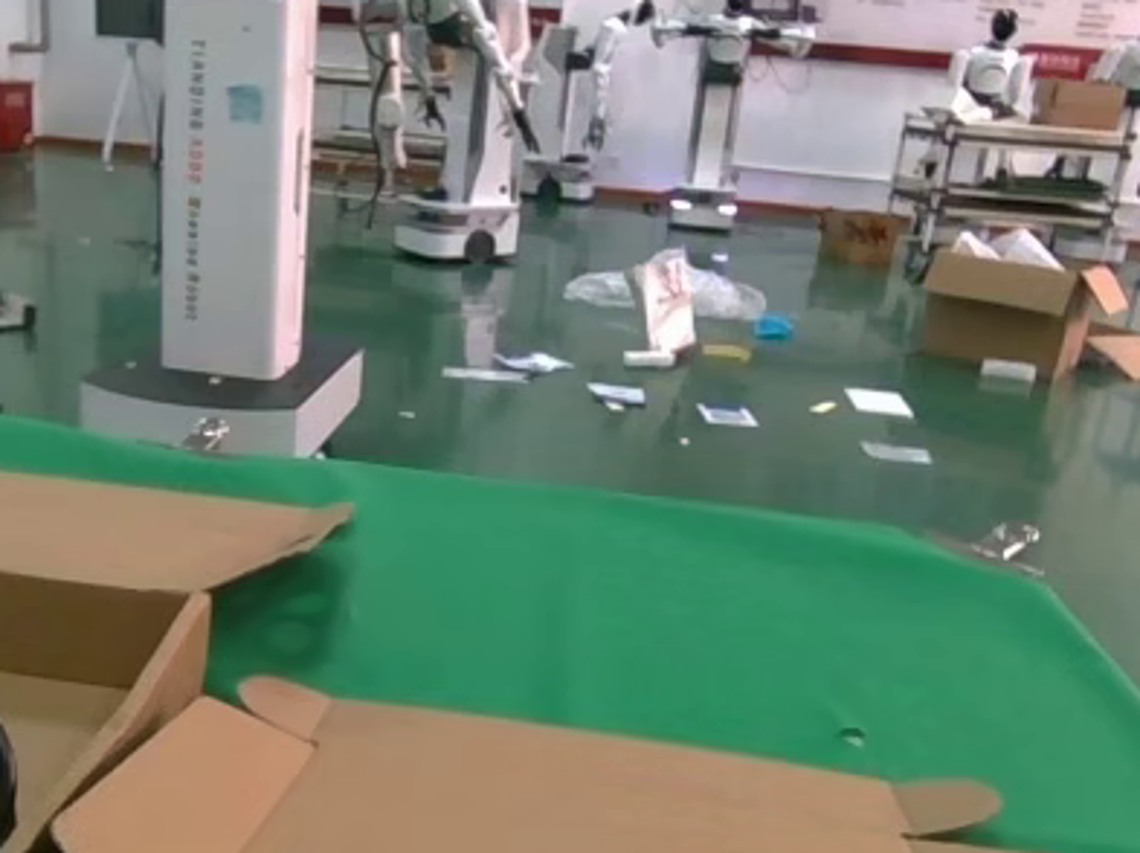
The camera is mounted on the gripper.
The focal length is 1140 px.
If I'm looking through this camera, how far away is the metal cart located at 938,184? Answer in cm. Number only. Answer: 624.5
